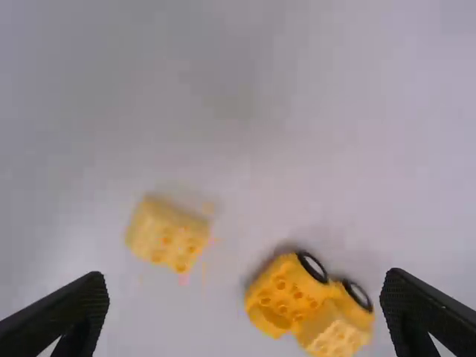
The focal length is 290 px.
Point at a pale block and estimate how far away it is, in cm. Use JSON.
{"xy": [166, 235], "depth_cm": 16.4}
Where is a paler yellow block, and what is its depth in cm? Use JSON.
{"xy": [332, 337], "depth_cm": 18.7}
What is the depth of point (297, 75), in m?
0.156
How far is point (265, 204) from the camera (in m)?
0.187
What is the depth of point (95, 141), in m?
0.163
